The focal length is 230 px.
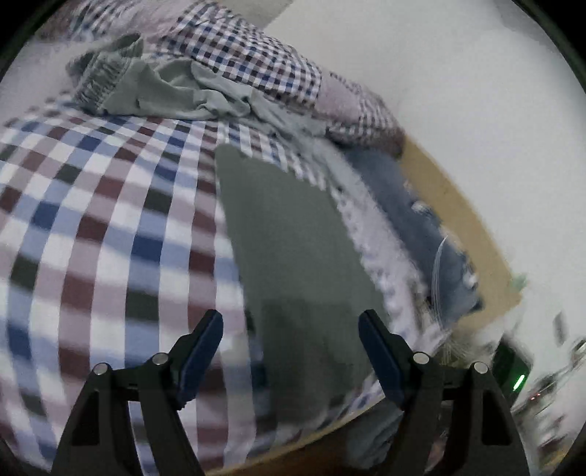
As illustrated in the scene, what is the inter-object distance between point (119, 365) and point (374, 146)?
1.276 metres

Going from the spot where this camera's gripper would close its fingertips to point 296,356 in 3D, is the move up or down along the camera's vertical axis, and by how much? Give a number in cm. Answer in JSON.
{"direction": "down", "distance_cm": 6.2}

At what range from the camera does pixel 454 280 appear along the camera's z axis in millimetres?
596

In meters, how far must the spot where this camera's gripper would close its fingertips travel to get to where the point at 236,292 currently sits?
0.081

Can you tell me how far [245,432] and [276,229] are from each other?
22.2 centimetres

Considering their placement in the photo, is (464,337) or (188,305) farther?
(464,337)

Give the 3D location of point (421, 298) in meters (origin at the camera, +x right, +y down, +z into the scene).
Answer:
(0.405, 0.135, 0.596)

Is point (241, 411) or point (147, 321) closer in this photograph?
point (147, 321)

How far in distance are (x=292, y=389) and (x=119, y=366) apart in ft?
0.489

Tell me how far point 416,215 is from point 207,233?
0.833m

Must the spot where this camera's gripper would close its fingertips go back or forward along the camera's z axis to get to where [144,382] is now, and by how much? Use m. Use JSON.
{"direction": "back", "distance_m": 0.074}

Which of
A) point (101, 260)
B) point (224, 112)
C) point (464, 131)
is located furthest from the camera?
point (464, 131)

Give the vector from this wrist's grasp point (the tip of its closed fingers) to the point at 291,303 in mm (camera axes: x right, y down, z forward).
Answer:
(3, 15, 96)

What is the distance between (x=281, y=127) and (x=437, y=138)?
1172 mm

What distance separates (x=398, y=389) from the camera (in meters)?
0.064

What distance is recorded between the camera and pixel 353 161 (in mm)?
1045

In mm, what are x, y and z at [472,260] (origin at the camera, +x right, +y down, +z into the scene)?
(863, 25, 798)

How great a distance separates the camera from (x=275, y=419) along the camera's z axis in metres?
0.169

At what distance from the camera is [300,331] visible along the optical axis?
21.6 centimetres

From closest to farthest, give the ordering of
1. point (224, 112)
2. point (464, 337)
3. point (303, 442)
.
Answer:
point (303, 442) → point (224, 112) → point (464, 337)

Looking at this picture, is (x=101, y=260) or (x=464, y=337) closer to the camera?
(x=101, y=260)

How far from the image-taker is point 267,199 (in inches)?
11.21

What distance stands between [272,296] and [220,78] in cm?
48.6

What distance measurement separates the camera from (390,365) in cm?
7.4

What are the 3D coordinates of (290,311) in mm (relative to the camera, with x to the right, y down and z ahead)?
(2, 56, 221)

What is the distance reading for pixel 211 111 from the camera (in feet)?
1.133

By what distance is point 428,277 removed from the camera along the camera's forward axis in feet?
2.175
